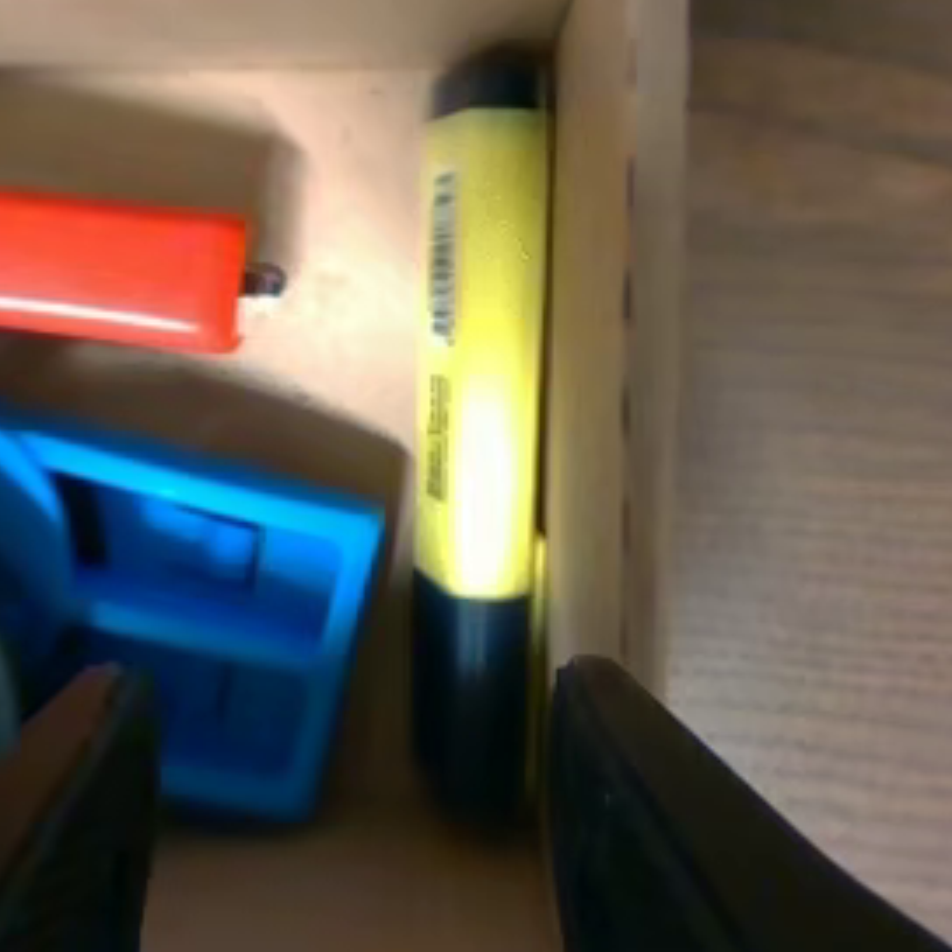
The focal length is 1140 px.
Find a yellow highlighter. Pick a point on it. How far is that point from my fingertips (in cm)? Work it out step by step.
Where the fingertips would meet: at (344, 744), depth ≈ 9.5 cm
Yellow highlighter: at (477, 565), depth ≈ 17.8 cm
Forward = object depth - fingertip depth = 17.8 - 9.5 = 8.3 cm
Right of the fingertips ≈ 2.1 cm
Down from the fingertips ≈ 0.2 cm
Distance = sqrt(forward^2 + right^2 + down^2) = sqrt(8.3^2 + 2.1^2 + 0.2^2) = 8.6 cm
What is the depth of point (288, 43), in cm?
18.6
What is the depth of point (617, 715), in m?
0.082
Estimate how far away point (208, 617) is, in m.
0.184
